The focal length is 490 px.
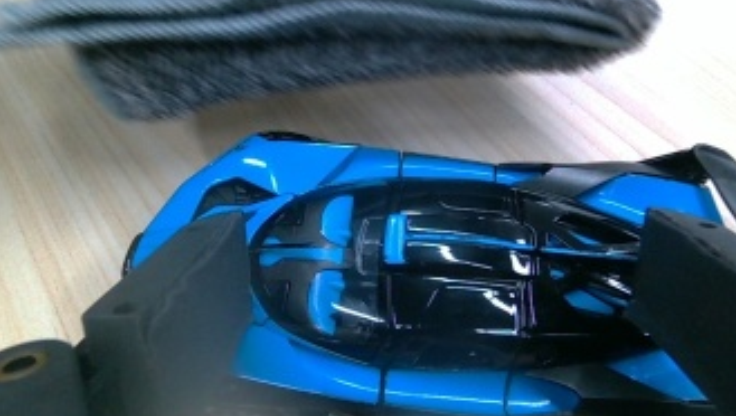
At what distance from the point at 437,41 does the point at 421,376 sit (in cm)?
8.0

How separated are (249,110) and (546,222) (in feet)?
0.343

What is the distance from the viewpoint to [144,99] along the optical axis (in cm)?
12.8

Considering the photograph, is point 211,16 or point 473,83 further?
point 473,83

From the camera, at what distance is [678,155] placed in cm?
11.5

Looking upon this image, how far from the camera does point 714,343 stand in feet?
0.216

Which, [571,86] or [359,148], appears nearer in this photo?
[359,148]

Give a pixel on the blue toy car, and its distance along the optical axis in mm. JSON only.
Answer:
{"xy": [428, 285], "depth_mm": 96}

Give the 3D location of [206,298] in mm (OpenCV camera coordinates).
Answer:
(-24, 14, 74)

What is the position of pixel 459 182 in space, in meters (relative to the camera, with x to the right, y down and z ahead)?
(0.022, -0.006, 0.117)

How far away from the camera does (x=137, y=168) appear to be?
15.1cm

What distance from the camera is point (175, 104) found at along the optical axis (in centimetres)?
13.0

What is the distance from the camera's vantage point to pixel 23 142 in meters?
0.156

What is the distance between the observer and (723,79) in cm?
17.6

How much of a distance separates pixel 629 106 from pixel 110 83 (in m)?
0.164

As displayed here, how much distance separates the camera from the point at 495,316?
3.69 inches

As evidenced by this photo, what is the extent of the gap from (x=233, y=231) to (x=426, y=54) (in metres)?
0.069
